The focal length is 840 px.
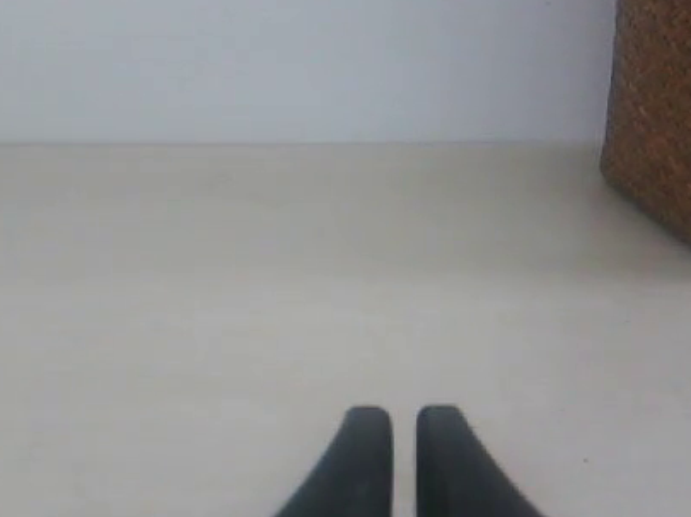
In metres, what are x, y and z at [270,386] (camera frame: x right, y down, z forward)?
(-0.037, 0.063, 0.417)

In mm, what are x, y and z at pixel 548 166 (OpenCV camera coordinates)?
(156, -71, 635)

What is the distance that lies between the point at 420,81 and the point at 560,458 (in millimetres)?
364

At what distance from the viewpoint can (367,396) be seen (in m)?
0.41

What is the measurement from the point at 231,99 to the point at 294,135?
0.06 m

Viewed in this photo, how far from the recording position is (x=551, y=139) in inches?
26.59

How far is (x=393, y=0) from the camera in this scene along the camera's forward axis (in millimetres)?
621

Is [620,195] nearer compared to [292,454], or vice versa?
[292,454]

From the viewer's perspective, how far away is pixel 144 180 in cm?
62.0

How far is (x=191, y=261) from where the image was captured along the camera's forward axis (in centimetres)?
52.1

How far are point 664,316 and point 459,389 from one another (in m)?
0.14

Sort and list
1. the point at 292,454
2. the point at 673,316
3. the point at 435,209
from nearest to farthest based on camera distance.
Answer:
1. the point at 292,454
2. the point at 673,316
3. the point at 435,209

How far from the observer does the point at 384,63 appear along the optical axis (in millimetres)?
646

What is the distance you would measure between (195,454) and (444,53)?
1.261ft

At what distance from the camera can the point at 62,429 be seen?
1.298 ft

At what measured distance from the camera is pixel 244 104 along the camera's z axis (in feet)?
2.18

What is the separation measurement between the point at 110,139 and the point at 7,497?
1.230ft

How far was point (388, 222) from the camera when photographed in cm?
56.2

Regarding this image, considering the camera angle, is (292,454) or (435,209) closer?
(292,454)

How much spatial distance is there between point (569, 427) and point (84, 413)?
0.23 metres

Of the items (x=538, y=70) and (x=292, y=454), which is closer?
(x=292, y=454)

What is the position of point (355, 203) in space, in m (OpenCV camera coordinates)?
(0.007, -0.038, 0.584)

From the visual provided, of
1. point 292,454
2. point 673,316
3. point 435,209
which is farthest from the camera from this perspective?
point 435,209
